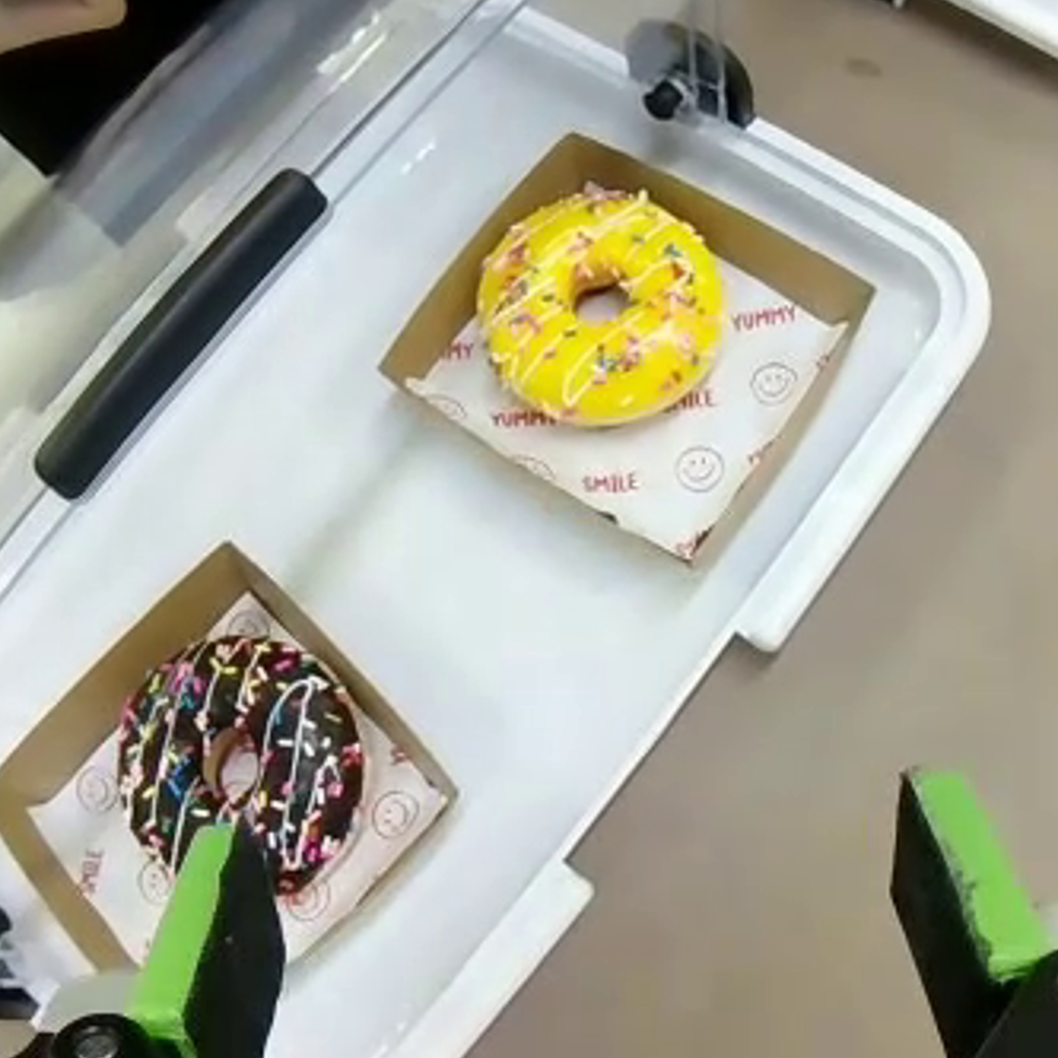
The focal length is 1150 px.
**Suppose the yellow donut at (579, 373) is rotated so it points at the sprinkled chocolate donut at (262, 694). Does it then point left or right in the camera's view?**
left

**If the sprinkled chocolate donut at (262, 694) should be pushed toward the yellow donut at (579, 373), do the fingers go on its right or left side in the camera image?**
left

**To drop the cardboard box at (81, 722) out of the shot soonest, which way should the camera pan, right or left?**
right

